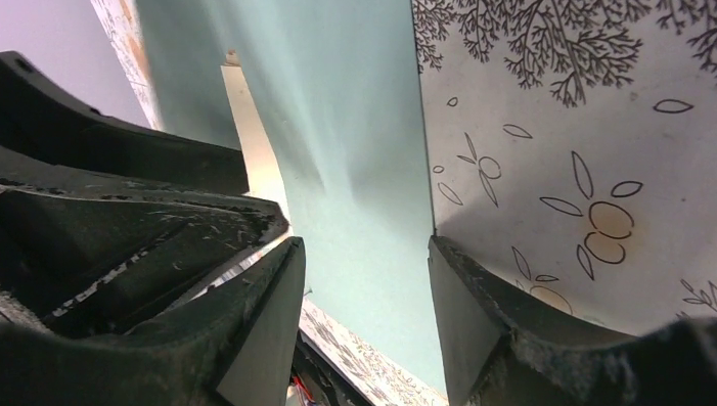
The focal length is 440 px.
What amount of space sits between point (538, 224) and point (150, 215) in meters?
0.12

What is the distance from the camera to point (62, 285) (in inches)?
5.76

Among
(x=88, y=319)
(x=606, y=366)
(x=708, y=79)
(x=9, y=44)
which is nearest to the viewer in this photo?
(x=606, y=366)

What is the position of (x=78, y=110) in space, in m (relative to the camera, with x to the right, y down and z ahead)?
(-0.118, -0.039, 0.186)

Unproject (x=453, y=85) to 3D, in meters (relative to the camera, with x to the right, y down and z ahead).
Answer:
(0.024, -0.029, 0.109)

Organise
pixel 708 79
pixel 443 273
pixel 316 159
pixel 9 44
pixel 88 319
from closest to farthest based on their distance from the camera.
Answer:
pixel 708 79 → pixel 443 273 → pixel 88 319 → pixel 316 159 → pixel 9 44

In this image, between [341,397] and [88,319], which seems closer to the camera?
[88,319]

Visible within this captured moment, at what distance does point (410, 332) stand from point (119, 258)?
12.5 cm

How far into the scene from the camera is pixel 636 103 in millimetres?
77

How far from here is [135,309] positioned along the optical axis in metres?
0.16

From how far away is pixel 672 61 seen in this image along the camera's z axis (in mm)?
69

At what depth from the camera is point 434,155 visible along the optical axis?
0.424 ft

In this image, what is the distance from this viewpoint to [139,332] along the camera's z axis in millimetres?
74

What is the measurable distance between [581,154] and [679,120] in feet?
0.07

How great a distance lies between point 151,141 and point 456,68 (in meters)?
0.15

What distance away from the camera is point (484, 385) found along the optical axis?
0.08m

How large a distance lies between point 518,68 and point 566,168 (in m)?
0.02

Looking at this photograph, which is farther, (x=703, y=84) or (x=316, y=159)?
(x=316, y=159)

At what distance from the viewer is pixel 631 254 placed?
0.09 m

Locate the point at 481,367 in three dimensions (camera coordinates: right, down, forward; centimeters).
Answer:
(2.3, 3.0, 8.2)

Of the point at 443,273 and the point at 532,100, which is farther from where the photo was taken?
the point at 443,273

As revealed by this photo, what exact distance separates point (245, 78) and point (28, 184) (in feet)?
0.37

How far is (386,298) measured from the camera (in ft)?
0.68
